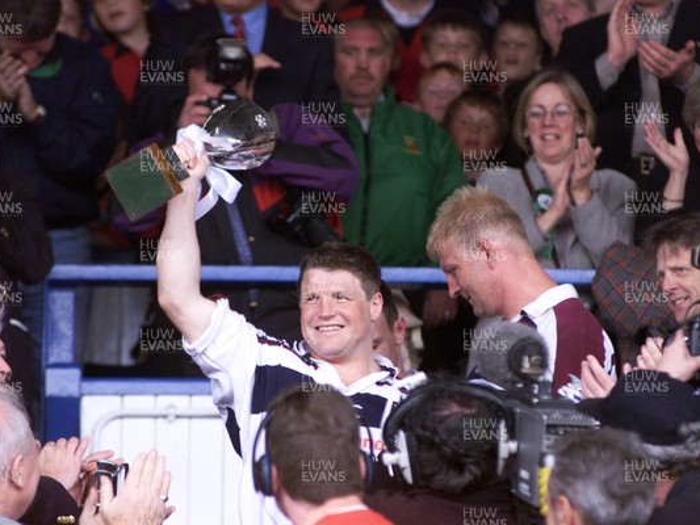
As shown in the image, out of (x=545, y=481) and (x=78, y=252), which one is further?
(x=78, y=252)

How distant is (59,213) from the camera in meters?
15.4

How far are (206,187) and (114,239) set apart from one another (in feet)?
17.1

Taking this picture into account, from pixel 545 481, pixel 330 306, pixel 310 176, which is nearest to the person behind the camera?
pixel 545 481

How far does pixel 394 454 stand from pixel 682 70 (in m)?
6.86

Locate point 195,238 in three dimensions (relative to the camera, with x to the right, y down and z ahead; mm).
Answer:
(-530, -83, 10432)

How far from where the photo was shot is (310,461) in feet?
27.3

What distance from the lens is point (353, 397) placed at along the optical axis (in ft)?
35.8

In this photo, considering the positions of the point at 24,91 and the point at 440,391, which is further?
the point at 24,91

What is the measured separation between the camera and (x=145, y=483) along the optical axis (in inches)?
378

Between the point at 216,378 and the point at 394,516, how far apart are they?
1.28 metres

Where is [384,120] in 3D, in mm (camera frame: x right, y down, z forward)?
(177, -737, 15781)

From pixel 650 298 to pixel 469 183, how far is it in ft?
8.93

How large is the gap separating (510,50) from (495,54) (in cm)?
15

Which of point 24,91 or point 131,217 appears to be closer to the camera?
point 131,217

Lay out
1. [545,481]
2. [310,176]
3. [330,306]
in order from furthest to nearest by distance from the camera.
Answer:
1. [310,176]
2. [330,306]
3. [545,481]

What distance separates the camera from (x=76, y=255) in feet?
51.1

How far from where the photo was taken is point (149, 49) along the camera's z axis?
15760mm

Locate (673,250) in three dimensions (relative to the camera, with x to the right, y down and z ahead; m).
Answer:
(1.31, -0.05, 12.34)

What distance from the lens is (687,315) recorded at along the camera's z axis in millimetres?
11538

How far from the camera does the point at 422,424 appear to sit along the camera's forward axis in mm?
9192

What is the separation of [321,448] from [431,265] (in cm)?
716

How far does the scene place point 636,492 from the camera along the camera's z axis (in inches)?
331
